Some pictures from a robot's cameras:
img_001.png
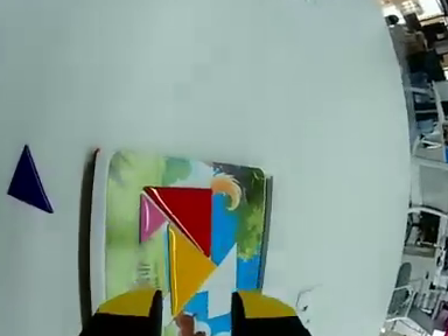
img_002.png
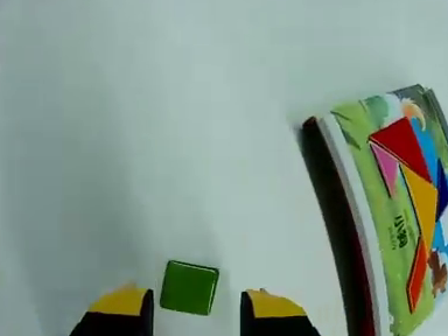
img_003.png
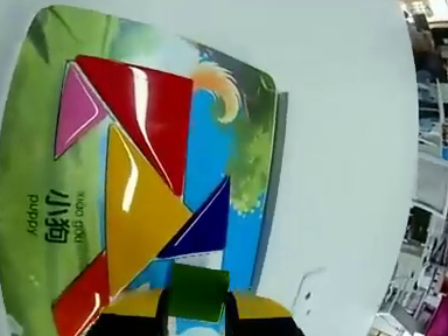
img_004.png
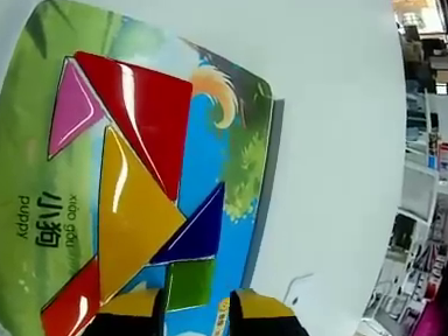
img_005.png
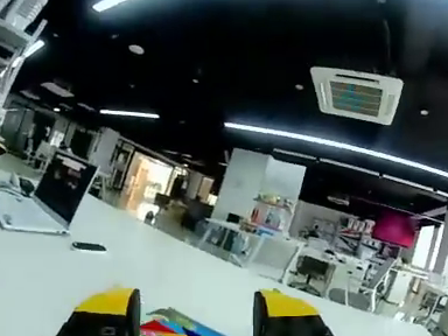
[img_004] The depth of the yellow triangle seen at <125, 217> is 10.3cm.
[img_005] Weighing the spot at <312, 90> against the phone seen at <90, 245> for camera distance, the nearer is the phone seen at <90, 245>.
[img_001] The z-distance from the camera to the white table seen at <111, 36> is 18.7cm.
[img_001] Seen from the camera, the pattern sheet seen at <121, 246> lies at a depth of 16.7cm.
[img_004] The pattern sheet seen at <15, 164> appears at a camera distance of 7.1cm.
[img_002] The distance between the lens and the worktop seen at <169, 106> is 15.4cm.
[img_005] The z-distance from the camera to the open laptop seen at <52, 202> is 75.2cm.
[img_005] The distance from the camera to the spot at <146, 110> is 406.1cm.
